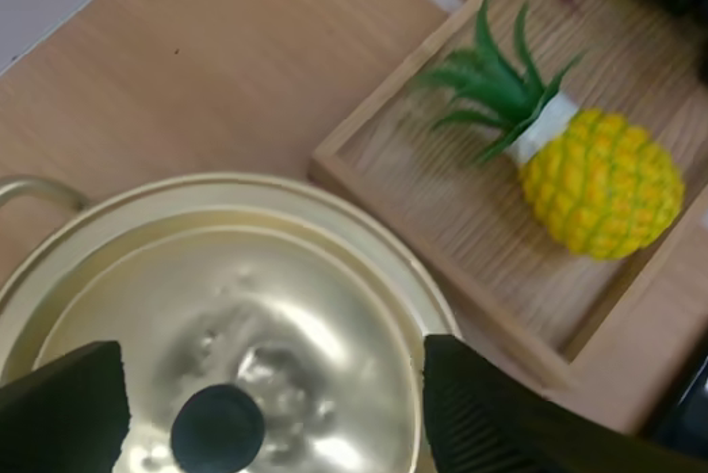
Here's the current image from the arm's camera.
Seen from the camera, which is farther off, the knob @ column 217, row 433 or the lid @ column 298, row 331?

lid

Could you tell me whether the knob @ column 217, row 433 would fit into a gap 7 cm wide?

yes

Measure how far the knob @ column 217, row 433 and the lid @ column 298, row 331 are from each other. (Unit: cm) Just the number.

4.7

